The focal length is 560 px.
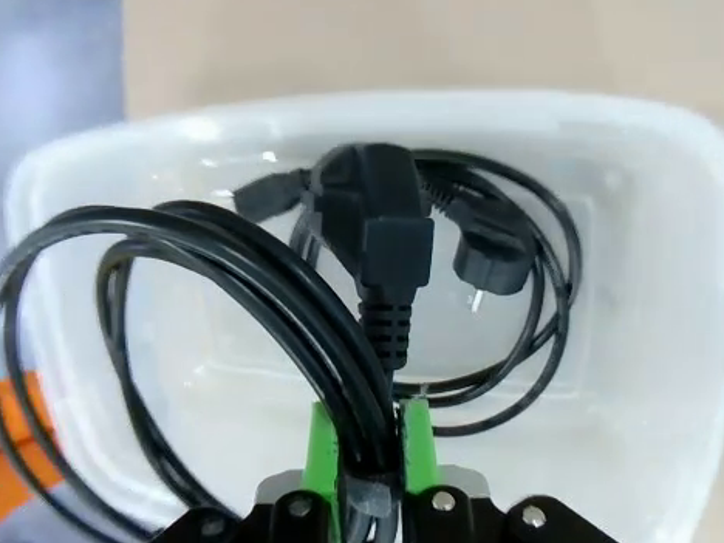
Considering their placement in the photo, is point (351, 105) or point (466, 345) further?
point (466, 345)

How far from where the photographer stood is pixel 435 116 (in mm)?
182

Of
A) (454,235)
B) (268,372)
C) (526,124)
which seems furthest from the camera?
(268,372)

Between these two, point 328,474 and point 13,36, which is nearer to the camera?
point 328,474

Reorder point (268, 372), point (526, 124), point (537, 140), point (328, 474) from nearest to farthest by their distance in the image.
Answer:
point (328, 474) < point (526, 124) < point (537, 140) < point (268, 372)

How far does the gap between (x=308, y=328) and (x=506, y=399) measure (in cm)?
21.5

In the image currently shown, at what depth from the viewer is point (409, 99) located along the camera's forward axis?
0.181 meters

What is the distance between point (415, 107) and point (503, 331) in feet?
0.524

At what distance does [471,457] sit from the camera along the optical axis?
0.310m

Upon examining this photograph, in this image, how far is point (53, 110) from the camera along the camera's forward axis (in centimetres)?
147.2

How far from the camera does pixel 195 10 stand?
1.021 feet

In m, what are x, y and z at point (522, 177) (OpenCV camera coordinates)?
(0.075, -0.045, 0.255)

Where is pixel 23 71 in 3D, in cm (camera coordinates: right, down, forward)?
(-106.2, -63.6, 146.4)

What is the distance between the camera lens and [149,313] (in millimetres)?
346

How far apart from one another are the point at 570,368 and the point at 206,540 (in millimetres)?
249

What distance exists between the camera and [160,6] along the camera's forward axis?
317 millimetres

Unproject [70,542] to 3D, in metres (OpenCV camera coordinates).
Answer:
(-1.259, 1.145, 1.978)

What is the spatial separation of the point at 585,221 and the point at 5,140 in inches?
73.96

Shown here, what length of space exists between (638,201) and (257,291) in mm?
221

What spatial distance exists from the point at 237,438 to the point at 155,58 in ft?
0.831

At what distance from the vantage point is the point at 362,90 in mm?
297

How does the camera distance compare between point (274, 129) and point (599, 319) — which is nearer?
point (274, 129)

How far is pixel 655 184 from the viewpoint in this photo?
26.2 centimetres
